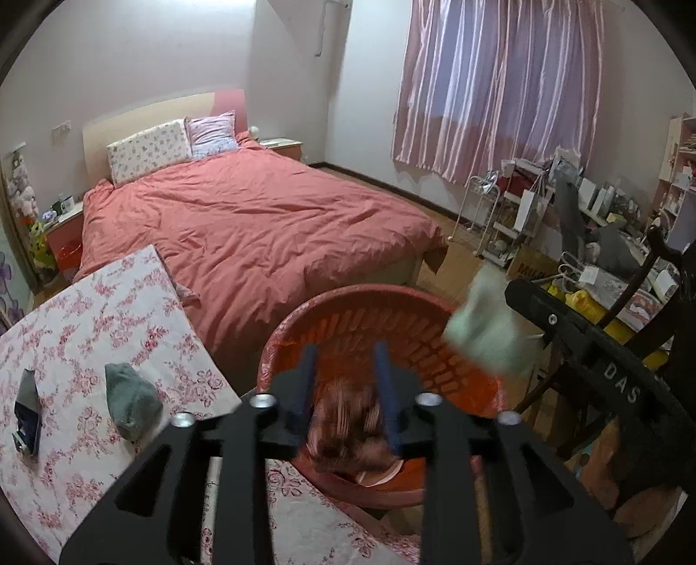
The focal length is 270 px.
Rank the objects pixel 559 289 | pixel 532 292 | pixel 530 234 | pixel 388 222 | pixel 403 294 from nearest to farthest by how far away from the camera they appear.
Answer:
pixel 532 292, pixel 403 294, pixel 388 222, pixel 559 289, pixel 530 234

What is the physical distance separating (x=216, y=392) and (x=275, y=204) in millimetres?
1048

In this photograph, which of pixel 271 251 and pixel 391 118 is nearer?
pixel 271 251

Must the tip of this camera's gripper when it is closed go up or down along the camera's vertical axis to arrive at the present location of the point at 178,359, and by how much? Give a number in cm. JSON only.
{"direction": "down", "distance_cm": 4.5}

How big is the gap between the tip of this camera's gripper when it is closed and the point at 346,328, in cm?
26.1

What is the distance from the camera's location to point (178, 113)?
1.53 meters

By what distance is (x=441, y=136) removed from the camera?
2.01 meters

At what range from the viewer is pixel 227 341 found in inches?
23.74

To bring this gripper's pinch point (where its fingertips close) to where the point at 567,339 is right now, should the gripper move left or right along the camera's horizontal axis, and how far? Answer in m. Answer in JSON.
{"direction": "right", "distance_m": 0.099}

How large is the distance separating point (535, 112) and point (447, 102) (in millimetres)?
773

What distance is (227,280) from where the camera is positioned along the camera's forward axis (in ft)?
2.27

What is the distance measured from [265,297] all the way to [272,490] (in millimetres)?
562

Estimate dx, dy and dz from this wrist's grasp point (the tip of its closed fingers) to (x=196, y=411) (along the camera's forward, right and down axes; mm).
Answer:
(67, -138, 82)

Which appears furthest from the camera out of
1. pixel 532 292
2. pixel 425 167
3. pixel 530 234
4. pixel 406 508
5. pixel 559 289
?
pixel 425 167

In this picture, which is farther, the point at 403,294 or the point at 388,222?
the point at 388,222

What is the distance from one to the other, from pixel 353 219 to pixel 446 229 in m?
1.41

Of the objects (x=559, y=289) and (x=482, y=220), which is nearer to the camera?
(x=559, y=289)

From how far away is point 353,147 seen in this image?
2795mm

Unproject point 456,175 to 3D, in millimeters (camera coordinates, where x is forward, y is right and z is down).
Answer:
(2046, 943, -932)

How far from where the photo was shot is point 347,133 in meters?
2.75

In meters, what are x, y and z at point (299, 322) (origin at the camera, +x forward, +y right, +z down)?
(0.315, -0.057, 0.046)

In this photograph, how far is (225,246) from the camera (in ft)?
2.80

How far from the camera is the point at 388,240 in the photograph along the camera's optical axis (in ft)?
3.21

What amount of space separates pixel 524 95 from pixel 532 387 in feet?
6.58

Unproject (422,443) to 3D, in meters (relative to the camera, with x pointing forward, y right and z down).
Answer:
(0.064, 0.021, 0.045)

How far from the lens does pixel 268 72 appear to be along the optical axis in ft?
6.41

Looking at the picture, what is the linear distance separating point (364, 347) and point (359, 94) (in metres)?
2.94
